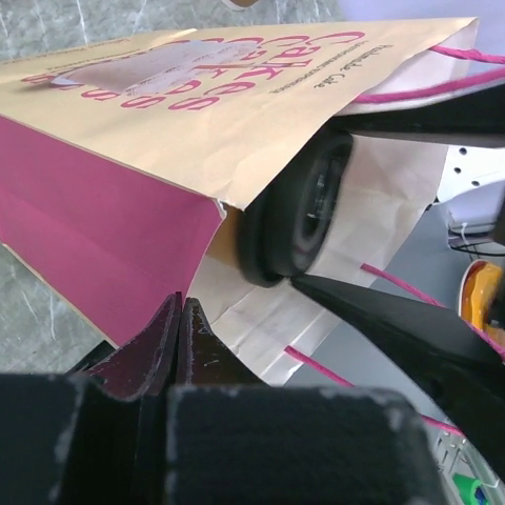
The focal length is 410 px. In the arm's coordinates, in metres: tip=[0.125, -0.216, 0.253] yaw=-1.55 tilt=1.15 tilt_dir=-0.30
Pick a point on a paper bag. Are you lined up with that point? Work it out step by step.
Paper bag: pixel (104, 157)
Where the gripper would land, going straight down: (129, 307)
Gap right in the picture ≈ -0.031 m
Gap up in the picture ≈ 0.049 m
Picture right, in the arm's axes = (cos(yaw), sin(yaw)) = (cos(-1.55), sin(-1.55)) = (0.021, -1.000)
Picture up, in the arm's axes = (-sin(yaw), cos(yaw)) = (1.000, 0.021)
Move = gap right × picture right + gap up × picture up = -0.031 × (0.021, -1.000) + 0.049 × (1.000, 0.021) = (0.048, 0.032) m
New position = tip + move = (0.125, -0.216) + (0.048, 0.032) = (0.173, -0.184) m
Distance to move = √(0.048² + 0.032²) = 0.058 m
Lined up (within 0.02 m)? 0.058 ≥ 0.02, so no
